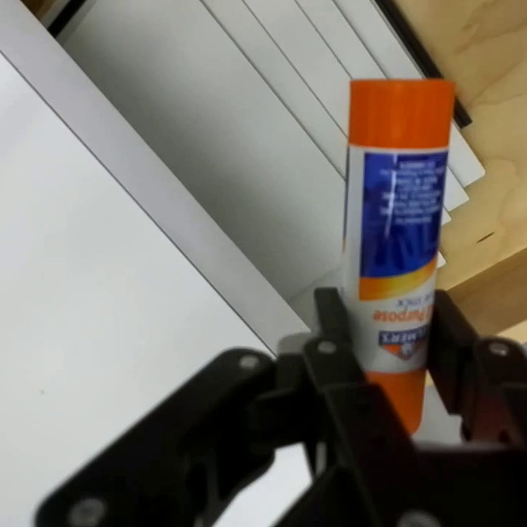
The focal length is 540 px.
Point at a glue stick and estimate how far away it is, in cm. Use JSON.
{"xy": [397, 219], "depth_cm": 13.2}
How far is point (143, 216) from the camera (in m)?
0.241
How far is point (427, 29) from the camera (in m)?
0.312
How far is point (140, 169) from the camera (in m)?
0.256
